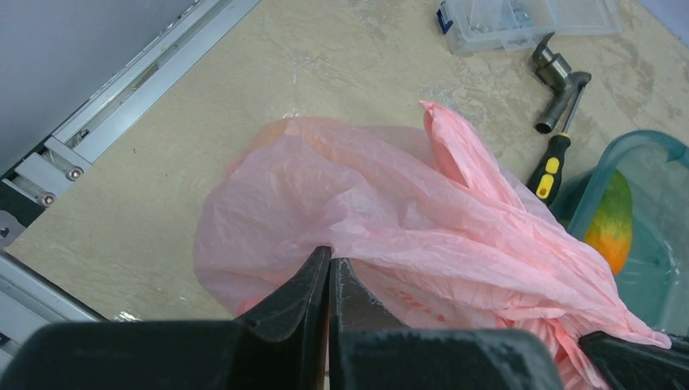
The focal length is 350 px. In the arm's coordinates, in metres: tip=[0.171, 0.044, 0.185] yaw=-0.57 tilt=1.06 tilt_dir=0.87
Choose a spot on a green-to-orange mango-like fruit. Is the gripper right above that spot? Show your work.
Green-to-orange mango-like fruit: pixel (608, 235)
Where the gripper would land: (294, 263)
Offset right in the image ≈ 0.298 m
Offset up in the image ≈ 0.027 m
Image right, in the arm's axes = (cos(yaw), sin(yaw)) = (cos(-0.57), sin(-0.57)) = (0.842, -0.540)
Image up, in the arm's axes = (-sin(yaw), cos(yaw)) = (0.540, 0.842)
Move = offset right × image right + offset up × image up = 0.298 × (0.842, -0.540) + 0.027 × (0.540, 0.842) = (0.265, -0.138) m
Goal = tip + move = (0.171, 0.044) + (0.265, -0.138) = (0.436, -0.094) m
Length of the move = √(0.265² + (-0.138)²) = 0.299 m
Lined up (within 0.02 m)? 0.299 ≥ 0.02, so no
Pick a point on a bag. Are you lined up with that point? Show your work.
Bag: pixel (460, 249)
Where the gripper would land: (294, 263)
Offset right in the image ≈ 0.053 m
Offset up in the image ≈ 0.002 m
Image right, in the arm's axes = (cos(yaw), sin(yaw)) = (cos(-0.57), sin(-0.57)) = (0.842, -0.540)
Image up, in the arm's axes = (-sin(yaw), cos(yaw)) = (0.540, 0.842)
Move = offset right × image right + offset up × image up = 0.053 × (0.842, -0.540) + 0.002 × (0.540, 0.842) = (0.046, -0.027) m
Goal = tip + move = (0.171, 0.044) + (0.046, -0.027) = (0.217, 0.017) m
Length of the move = √(0.046² + (-0.027)²) = 0.053 m
Lined up (within 0.02 m)? 0.053 ≥ 0.02, so no
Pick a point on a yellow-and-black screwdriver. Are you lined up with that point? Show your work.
Yellow-and-black screwdriver: pixel (543, 183)
Where the gripper would land: (294, 263)
Offset right in the image ≈ 0.258 m
Offset up in the image ≈ 0.085 m
Image right, in the arm's axes = (cos(yaw), sin(yaw)) = (cos(-0.57), sin(-0.57)) = (0.842, -0.540)
Image up, in the arm's axes = (-sin(yaw), cos(yaw)) = (0.540, 0.842)
Move = offset right × image right + offset up × image up = 0.258 × (0.842, -0.540) + 0.085 × (0.540, 0.842) = (0.263, -0.068) m
Goal = tip + move = (0.171, 0.044) + (0.263, -0.068) = (0.434, -0.024) m
Length of the move = √(0.263² + (-0.068)²) = 0.272 m
Lined up (within 0.02 m)? 0.272 ≥ 0.02, so no
